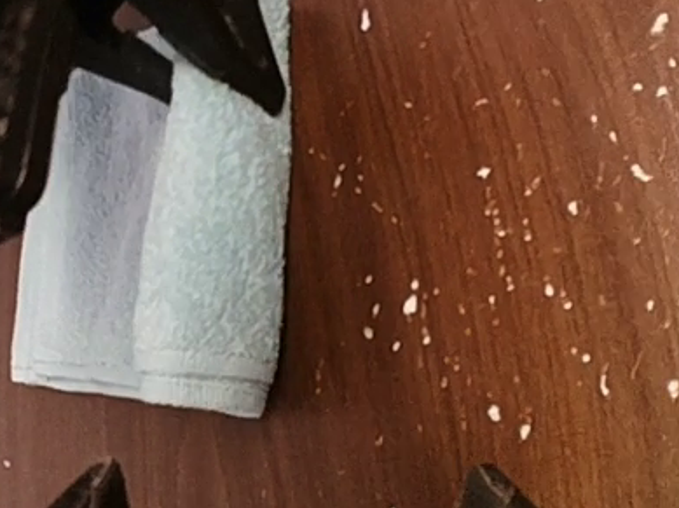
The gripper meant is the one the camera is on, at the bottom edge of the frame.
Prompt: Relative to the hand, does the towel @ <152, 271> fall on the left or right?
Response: Left.

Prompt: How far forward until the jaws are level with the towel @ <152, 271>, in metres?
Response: Approx. 0.084 m.

